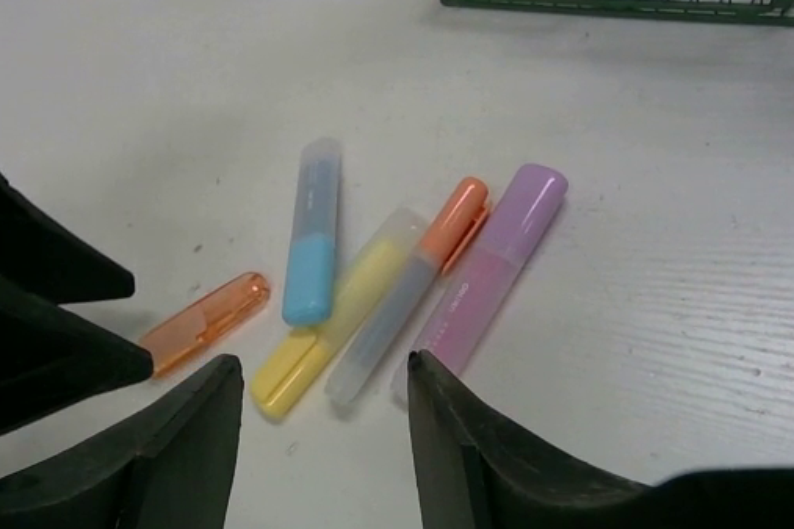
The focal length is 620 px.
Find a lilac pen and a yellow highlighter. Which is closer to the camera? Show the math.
Lilac pen: pixel (494, 260), depth ≈ 26.3 cm
Yellow highlighter: pixel (299, 359), depth ≈ 28.9 cm
Comparison: 26.3 < 28.9
Answer: lilac pen
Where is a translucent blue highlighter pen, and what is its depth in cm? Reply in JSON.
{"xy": [313, 240], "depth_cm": 29.9}
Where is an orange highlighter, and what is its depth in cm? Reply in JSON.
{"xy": [188, 334], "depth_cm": 33.3}
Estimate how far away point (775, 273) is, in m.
0.226
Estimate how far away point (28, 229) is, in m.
0.299
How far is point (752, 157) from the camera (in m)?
0.246
